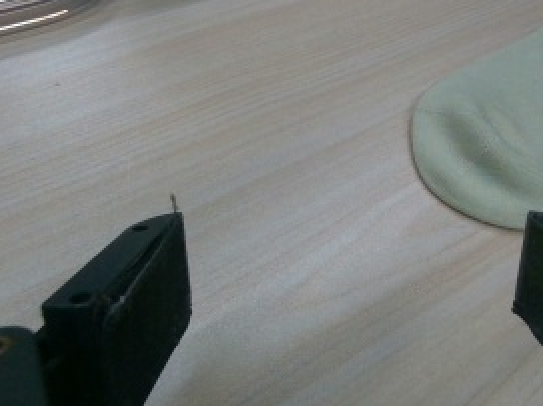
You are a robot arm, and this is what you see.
* **viewer distance to the spot at <351, 319>:** 12.6 centimetres
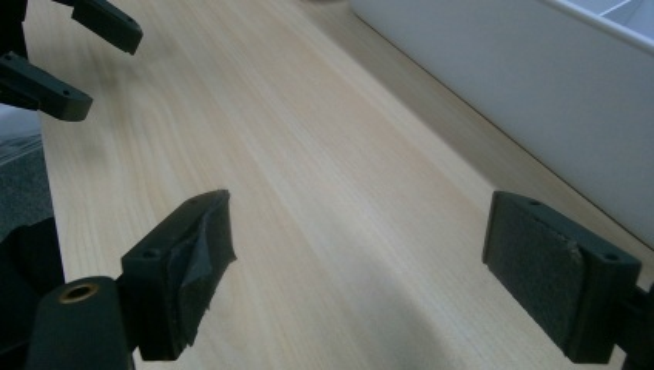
* **viewer distance to the tray wall at <539, 93>:** 15.3 centimetres
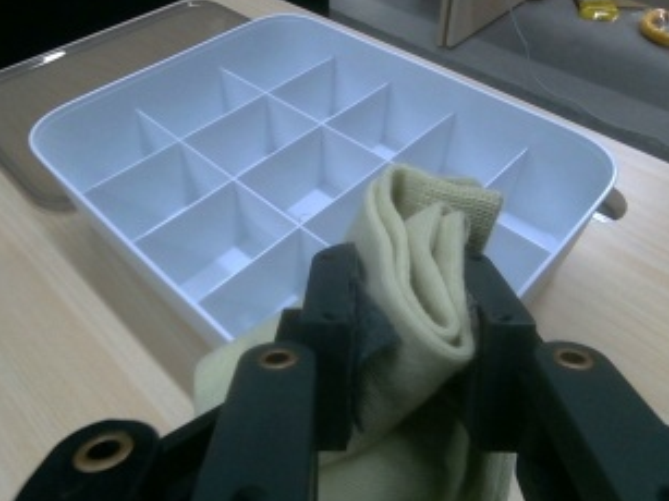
* **viewer distance to the spot at <103, 38>:** 54.0 centimetres
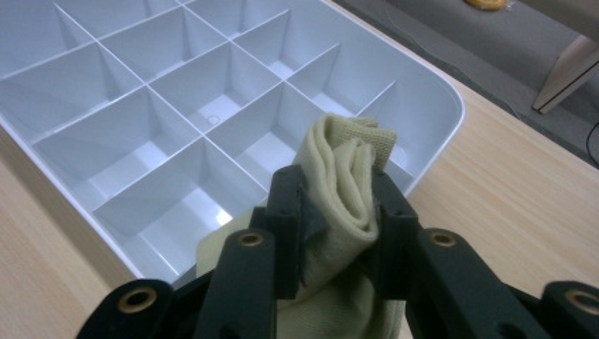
* **viewer distance to the tray at <438, 99>:** 24.4 centimetres
